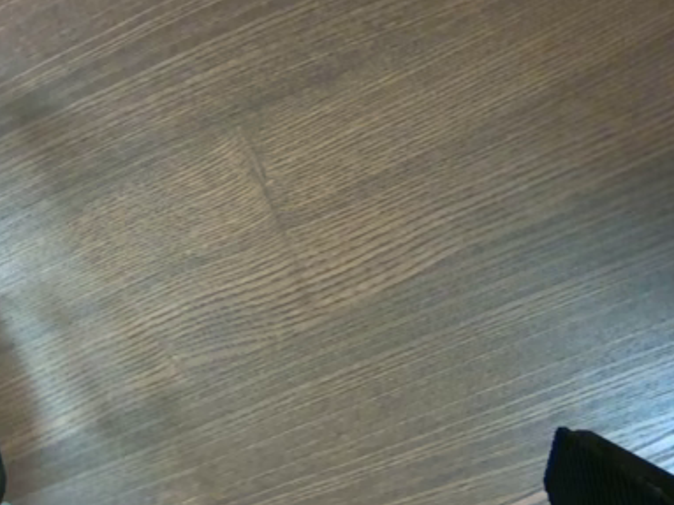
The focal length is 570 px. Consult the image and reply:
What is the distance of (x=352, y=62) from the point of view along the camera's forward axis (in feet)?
0.911

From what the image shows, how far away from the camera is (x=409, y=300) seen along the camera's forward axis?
0.281 metres

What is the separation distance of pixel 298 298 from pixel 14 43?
19.2 cm

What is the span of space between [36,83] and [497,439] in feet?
0.944

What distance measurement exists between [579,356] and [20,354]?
0.276m

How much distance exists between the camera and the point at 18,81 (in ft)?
0.897

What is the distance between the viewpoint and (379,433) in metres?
0.282

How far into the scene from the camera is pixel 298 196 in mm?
278

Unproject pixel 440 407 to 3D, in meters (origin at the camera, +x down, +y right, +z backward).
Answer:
(0.075, 0.050, -0.283)

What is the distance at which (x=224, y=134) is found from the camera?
0.908 ft

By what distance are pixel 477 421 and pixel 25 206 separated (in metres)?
0.248

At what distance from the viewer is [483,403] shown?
283mm

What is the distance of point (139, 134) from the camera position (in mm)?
276

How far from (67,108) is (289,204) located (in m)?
0.122

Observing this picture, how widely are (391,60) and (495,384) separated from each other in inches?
6.47

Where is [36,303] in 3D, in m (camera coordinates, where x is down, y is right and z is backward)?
(0.026, -0.152, -0.276)

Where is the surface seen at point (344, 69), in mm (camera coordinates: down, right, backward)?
(-89, 3, -278)

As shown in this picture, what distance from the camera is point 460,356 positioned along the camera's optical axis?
0.926 ft
